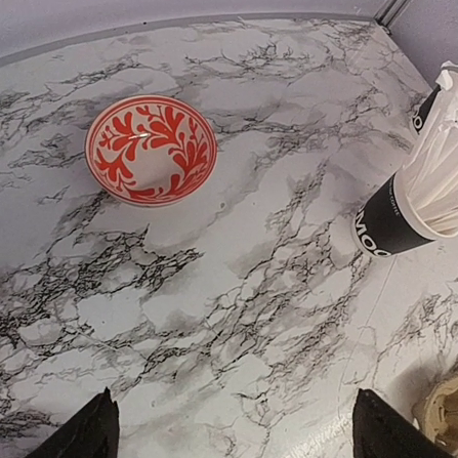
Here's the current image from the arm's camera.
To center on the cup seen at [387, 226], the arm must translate right.
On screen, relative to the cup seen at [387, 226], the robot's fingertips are lower.
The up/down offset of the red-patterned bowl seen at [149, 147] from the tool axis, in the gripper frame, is 0.027 m up.
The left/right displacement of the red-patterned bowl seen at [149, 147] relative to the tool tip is 0.084 m left.
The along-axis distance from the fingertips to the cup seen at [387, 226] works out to 0.227 m.
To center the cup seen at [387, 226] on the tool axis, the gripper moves 0.150 m right and 0.038 m down.
